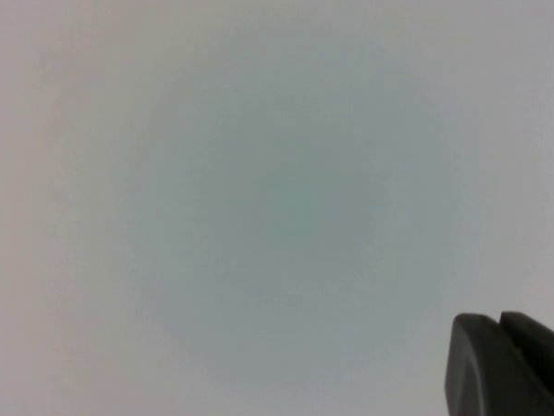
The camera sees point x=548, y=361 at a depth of 90 mm.
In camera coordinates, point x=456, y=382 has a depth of 107 mm.
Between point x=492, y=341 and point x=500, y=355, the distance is 5 mm.
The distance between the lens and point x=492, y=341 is 96 mm.
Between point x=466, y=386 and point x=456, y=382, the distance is 8 mm.
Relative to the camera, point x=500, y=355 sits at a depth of 90 mm.
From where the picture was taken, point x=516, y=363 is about 88 mm away.
